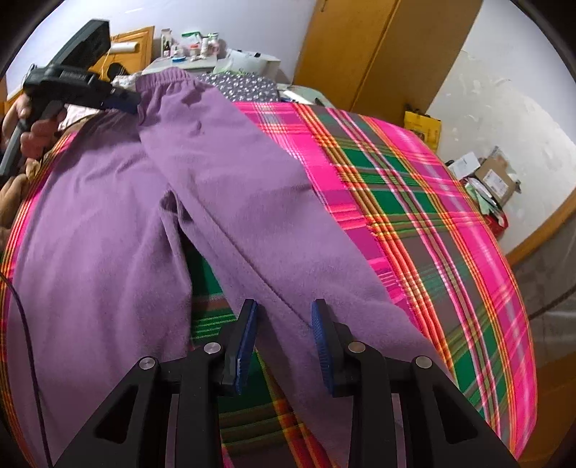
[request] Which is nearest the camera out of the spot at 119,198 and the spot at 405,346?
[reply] the spot at 405,346
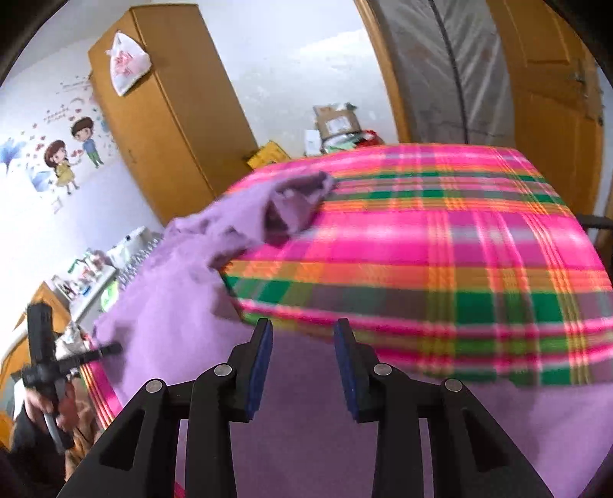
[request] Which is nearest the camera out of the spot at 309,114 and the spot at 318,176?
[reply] the spot at 318,176
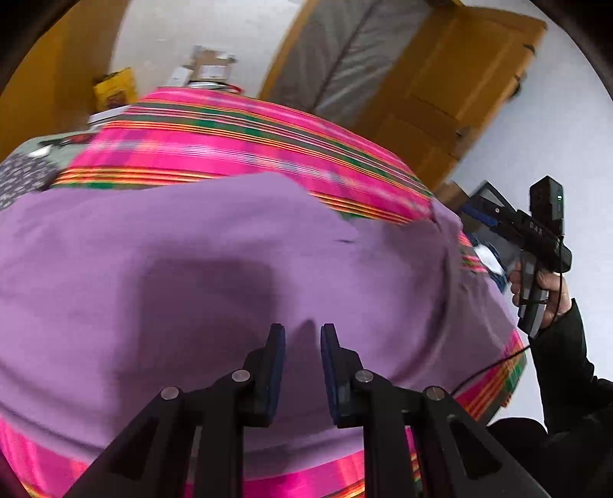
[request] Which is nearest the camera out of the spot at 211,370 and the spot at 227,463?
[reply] the spot at 227,463
